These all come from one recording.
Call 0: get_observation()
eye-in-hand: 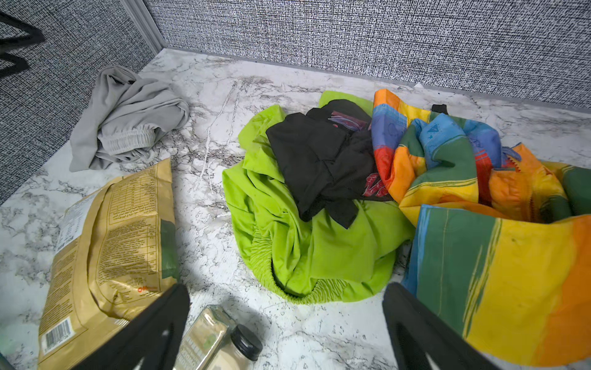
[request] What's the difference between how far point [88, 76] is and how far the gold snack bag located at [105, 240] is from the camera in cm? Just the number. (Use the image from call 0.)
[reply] 28.6
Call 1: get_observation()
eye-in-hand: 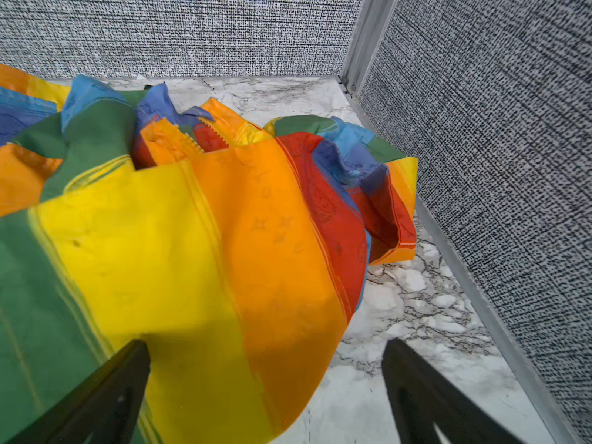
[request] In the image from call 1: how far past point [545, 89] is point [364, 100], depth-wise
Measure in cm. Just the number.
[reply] 23.3
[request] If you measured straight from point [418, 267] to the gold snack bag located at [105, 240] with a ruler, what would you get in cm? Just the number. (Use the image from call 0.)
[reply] 40.1
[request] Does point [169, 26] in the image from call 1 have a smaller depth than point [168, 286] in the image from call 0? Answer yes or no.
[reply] no
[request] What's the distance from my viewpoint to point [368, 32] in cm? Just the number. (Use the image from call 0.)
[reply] 45.7
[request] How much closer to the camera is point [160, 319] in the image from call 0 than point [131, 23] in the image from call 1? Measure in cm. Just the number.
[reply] 25.5
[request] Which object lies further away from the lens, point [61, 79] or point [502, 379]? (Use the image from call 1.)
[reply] point [61, 79]
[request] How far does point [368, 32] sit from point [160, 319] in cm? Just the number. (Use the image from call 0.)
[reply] 56.6
